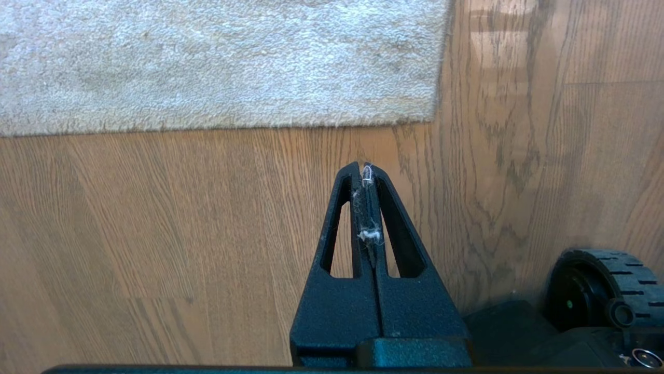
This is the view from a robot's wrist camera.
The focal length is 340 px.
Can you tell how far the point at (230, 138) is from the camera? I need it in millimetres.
443 millimetres.
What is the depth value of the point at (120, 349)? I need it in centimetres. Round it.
62 centimetres.
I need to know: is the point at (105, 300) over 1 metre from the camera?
No.
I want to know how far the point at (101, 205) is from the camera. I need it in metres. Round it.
0.49 metres.
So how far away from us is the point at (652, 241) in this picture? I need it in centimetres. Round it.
48 centimetres.
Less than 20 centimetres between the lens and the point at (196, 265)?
No.
